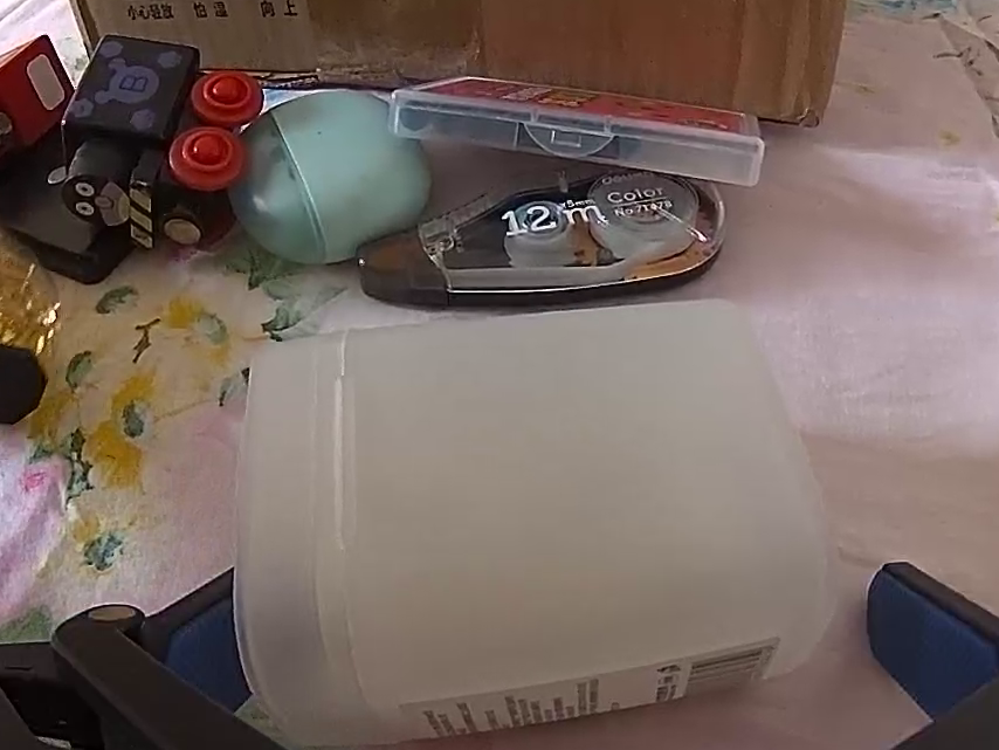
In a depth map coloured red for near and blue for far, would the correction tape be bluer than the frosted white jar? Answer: yes
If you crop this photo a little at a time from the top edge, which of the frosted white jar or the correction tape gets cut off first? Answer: the correction tape
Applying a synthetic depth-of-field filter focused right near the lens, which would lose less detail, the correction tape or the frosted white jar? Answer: the frosted white jar
